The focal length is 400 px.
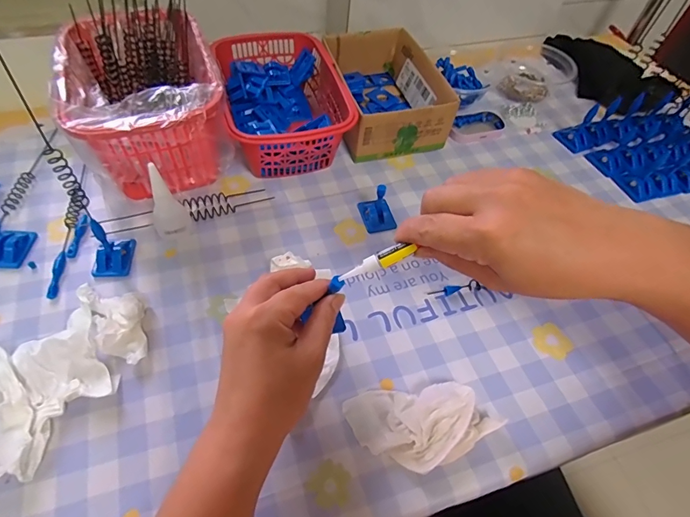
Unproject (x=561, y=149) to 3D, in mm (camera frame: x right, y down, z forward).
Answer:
(288, -146, 555)

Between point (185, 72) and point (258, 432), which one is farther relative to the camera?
point (185, 72)

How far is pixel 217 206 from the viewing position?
0.434 metres

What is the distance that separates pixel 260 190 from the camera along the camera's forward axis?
1.530 ft

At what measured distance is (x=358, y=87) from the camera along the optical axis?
22.10 inches

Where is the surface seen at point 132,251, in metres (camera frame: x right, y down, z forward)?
(-0.220, -0.007, 0.397)

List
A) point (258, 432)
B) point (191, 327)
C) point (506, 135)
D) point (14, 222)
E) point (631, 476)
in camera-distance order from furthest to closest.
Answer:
point (631, 476)
point (506, 135)
point (14, 222)
point (191, 327)
point (258, 432)

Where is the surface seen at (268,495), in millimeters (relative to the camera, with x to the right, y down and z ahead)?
(-57, 175, 290)

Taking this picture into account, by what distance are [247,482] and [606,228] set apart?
24.6cm

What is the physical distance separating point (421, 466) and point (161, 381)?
0.221 m

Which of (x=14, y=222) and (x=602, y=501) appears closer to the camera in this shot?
(x=14, y=222)

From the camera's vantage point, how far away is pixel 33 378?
1.010ft

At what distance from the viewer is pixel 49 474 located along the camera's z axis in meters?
0.283

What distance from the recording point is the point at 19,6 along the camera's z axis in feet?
1.486

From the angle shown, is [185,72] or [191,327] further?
[185,72]

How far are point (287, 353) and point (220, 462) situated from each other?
0.072 meters

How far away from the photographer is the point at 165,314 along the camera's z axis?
0.363 meters

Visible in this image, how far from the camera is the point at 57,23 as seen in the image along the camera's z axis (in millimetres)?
456

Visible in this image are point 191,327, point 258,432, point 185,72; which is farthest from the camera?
point 185,72

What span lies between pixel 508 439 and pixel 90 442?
33.2 centimetres

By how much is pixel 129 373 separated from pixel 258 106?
352 mm

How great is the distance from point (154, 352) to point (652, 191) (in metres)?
0.590

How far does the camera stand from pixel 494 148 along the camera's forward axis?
0.545m
